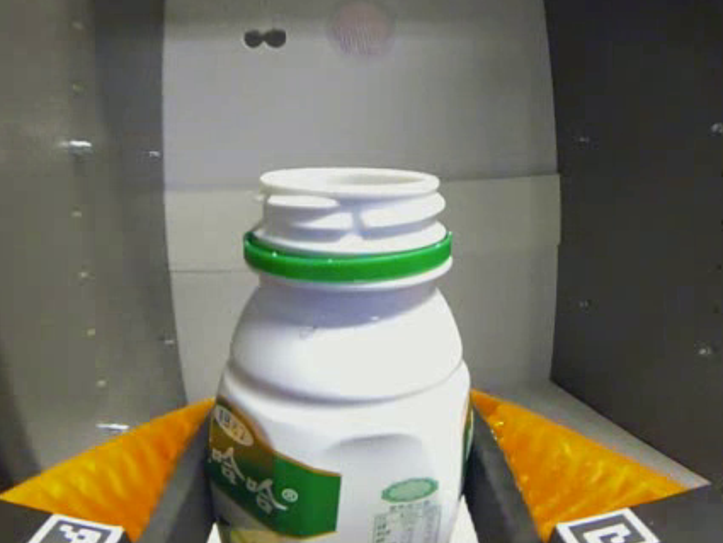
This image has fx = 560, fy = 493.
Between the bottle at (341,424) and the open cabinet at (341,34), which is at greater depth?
the open cabinet
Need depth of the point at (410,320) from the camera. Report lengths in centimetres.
10.1 centimetres
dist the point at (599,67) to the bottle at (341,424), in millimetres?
420 millimetres
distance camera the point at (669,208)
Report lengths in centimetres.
34.1 centimetres
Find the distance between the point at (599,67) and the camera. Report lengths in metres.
0.392 metres
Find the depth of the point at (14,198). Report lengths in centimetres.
16.5 centimetres
